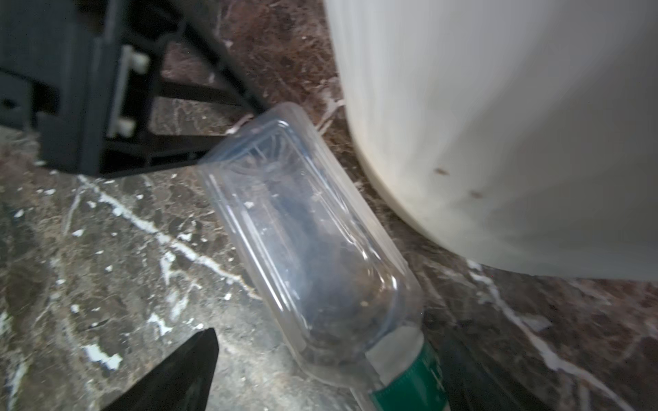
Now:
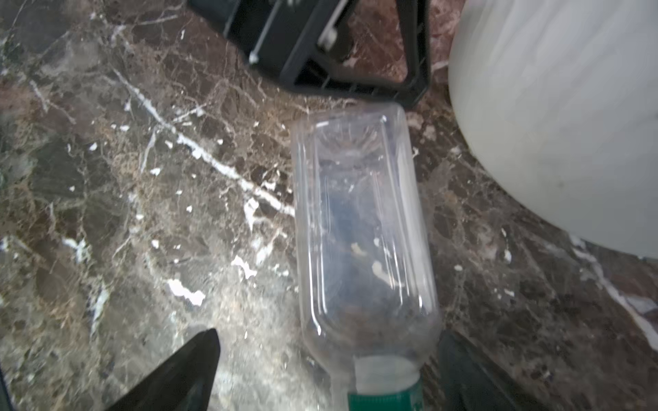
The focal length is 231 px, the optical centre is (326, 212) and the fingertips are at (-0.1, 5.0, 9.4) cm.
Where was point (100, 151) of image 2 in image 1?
[25, 218]
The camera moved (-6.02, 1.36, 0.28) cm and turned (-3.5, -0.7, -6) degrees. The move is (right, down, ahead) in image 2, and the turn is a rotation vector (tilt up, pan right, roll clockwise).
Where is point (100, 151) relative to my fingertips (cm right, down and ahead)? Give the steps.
In image 1: (25, 218)
Lens distortion: small
Corrected for the turn = (25, 218) rotated by (3.5, 0.7, 6) degrees = (33, 173)
Parallax in x = 33 - 100 = -67 px
Pixels from centre = 33 - 326 = -293 px
Depth = (focal length × move right - pixels from centre × move ahead) / parallax = (231 × (-6.02) - (-293) × 0.28) / (-67) = (-1390.62 - (-82.04)) / (-67) = -1308.58 / (-67) = 19.5 cm
Right of the camera ≈ -19.1 cm
Down from the camera ≈ -4.8 cm
From the fingertips = (right, down, depth) - fingertips = (-19.1, -4.8, 19.5) - (-0.1, 5.0, 9.4) = (-19.0, -9.8, 10.1) cm
Between the fingers? no
